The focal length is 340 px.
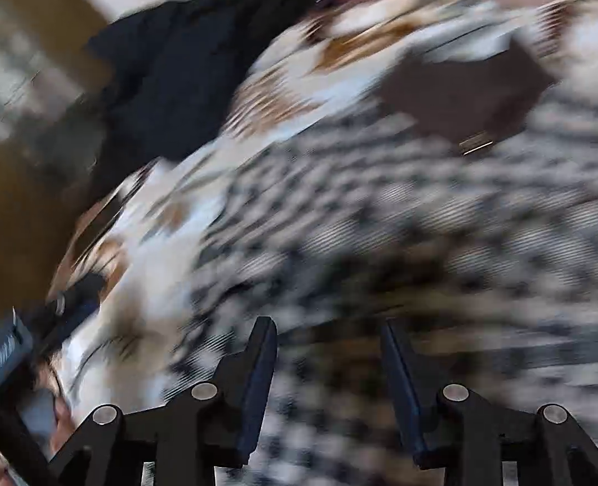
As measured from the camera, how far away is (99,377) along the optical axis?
34.9cm

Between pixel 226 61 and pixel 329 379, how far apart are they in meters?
0.45

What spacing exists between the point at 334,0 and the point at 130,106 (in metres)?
0.42

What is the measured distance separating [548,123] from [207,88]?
437mm

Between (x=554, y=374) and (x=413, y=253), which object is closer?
(x=554, y=374)

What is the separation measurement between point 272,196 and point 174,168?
0.26 m

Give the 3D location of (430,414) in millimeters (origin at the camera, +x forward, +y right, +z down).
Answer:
(70, 31, 41)

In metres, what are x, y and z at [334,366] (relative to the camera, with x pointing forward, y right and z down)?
(0.211, 0.022, 0.080)

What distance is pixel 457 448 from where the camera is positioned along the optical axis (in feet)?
0.19

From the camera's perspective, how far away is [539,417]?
0.06 m

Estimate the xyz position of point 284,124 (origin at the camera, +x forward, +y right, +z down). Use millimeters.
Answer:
(389, -19, -140)

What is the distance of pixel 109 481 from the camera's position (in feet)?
0.17

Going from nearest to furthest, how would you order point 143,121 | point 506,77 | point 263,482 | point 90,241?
point 263,482, point 506,77, point 143,121, point 90,241

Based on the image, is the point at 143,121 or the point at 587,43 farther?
the point at 143,121

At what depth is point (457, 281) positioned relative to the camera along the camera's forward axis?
194 mm

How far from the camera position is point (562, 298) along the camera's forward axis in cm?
14.6

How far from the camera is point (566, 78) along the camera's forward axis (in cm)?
18.4

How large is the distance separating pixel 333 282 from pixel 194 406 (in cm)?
17.5

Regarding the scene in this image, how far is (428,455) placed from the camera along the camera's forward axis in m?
0.06

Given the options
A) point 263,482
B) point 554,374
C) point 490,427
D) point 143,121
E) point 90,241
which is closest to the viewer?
point 490,427

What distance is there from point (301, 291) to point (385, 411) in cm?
10.6

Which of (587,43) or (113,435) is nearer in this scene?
(113,435)

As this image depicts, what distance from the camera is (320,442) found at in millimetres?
190
